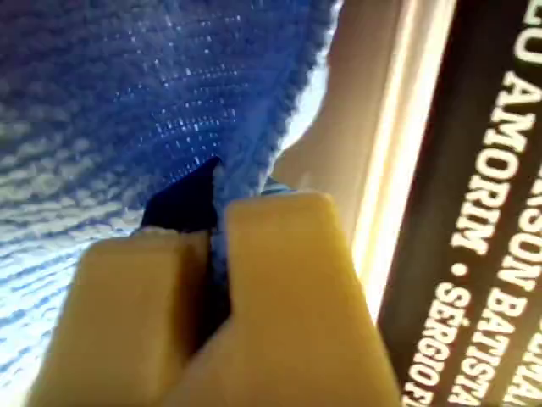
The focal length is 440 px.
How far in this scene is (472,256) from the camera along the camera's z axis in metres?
0.39

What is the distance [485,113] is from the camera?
1.104 ft

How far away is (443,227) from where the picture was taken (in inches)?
15.43

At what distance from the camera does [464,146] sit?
0.35m

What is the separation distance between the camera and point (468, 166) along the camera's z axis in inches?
14.15

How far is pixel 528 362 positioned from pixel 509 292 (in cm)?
7.3

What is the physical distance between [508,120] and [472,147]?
32mm

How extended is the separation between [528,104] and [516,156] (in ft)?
0.13

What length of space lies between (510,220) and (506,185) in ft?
0.10

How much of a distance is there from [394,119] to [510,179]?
12.7 centimetres

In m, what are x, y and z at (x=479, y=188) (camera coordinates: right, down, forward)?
(0.166, -0.026, 0.362)

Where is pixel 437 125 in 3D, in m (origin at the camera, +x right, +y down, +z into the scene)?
(0.130, -0.078, 0.359)

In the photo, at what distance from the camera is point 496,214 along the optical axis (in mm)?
362

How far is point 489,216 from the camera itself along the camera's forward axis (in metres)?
0.37

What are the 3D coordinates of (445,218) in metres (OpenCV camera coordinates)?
(0.148, -0.002, 0.387)

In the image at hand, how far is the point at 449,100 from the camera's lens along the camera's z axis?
0.35 meters

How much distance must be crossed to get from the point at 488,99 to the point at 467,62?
1.27 inches

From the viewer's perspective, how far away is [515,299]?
1.254 ft
